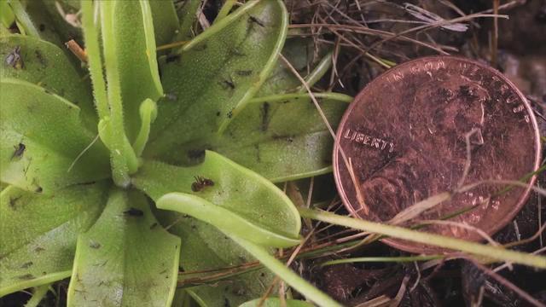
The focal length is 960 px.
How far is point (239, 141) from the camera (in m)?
0.09
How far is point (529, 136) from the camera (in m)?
0.09
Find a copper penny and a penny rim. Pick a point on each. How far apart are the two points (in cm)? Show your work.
Copper penny: at (434, 147), depth ≈ 9.1 cm
Penny rim: at (382, 79), depth ≈ 9.2 cm
Difference across the image ≈ 0.8 cm
Depth difference = 9.2 - 9.1 = 0.1 cm
Distance = sqrt(difference across the image^2 + depth difference^2) = sqrt(0.8^2 + 0.1^2) = 0.8 cm
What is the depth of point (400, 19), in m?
0.10
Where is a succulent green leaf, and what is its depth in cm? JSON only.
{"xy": [275, 137], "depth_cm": 9.2}
